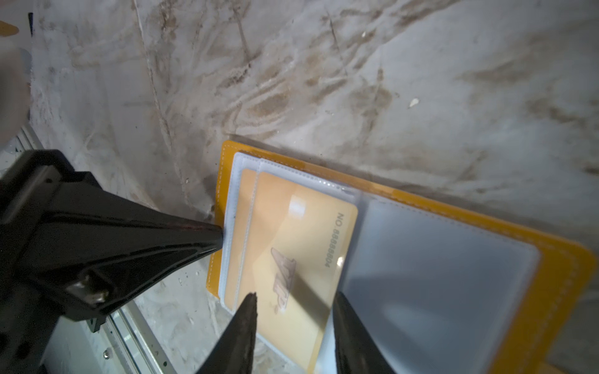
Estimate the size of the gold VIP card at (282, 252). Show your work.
Physical size ≈ 8.5 cm
Opposite edges: (260, 334), (301, 186)
Size in the image = √((301 − 260)² + (334 − 186)²) = 154 px
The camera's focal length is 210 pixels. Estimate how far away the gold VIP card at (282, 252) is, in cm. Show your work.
Distance from the camera = focal length × physical size / size in the image = 210 × 8.5 / 154 = 11.6 cm
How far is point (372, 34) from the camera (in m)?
0.091
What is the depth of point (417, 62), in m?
0.084
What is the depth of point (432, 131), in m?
0.083
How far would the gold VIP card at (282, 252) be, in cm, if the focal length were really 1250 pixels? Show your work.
Distance from the camera = focal length × physical size / size in the image = 1250 × 8.5 / 154 = 69.0 cm
